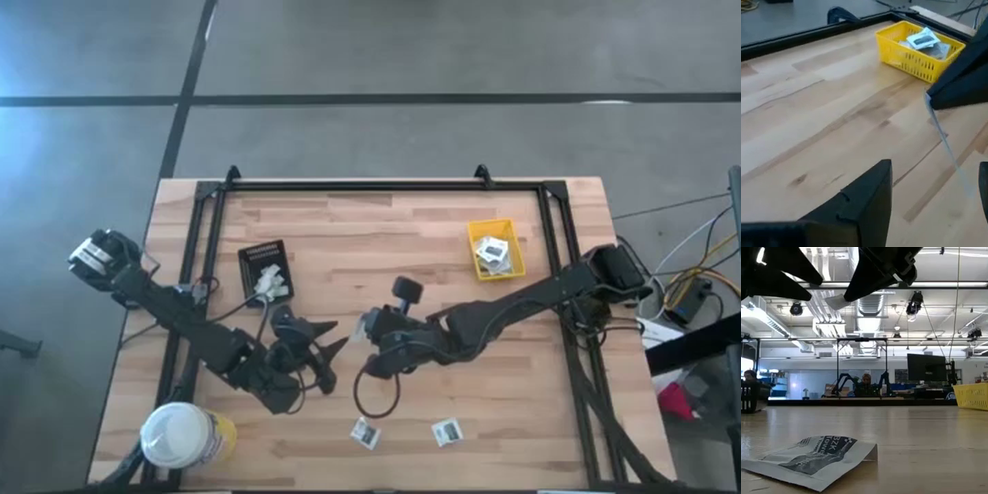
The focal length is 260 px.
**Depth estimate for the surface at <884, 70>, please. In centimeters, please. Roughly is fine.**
51

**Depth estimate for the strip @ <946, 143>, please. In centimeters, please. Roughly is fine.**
36

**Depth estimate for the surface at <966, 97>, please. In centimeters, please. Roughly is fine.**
13

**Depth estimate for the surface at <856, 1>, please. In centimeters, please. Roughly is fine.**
345

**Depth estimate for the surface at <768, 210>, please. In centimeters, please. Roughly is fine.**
29

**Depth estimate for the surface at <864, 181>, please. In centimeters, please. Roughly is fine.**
8

